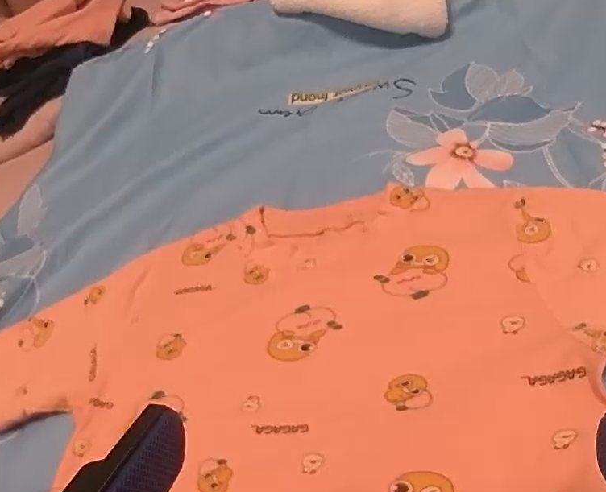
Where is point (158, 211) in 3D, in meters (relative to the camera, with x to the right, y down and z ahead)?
(-0.145, -0.035, 0.483)

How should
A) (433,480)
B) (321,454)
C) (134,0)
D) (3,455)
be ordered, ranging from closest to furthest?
1. (433,480)
2. (321,454)
3. (3,455)
4. (134,0)

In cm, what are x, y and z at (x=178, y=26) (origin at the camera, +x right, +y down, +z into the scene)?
(-20.1, -33.2, 69.7)

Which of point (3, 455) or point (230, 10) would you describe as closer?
point (3, 455)

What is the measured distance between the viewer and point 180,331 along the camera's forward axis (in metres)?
0.353

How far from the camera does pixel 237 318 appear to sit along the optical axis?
345mm

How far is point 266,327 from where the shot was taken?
0.330m

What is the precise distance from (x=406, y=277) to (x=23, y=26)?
2.724ft

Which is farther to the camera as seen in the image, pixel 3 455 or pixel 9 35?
pixel 9 35

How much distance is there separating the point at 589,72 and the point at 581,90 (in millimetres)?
33

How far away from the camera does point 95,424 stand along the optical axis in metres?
0.314

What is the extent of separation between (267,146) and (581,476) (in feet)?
1.349

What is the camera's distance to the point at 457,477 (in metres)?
0.213

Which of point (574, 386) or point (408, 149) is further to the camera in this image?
point (408, 149)

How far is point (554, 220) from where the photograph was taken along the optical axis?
30.2 centimetres

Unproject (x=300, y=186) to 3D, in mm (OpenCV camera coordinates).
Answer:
(-2, -52, 435)

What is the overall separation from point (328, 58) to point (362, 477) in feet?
1.659

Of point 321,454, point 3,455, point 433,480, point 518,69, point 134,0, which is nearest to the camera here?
point 433,480

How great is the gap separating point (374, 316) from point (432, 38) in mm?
398

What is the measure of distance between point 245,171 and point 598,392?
1.215 feet

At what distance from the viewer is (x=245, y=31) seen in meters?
0.642

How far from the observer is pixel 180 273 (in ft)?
1.319

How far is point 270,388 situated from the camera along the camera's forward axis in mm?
293
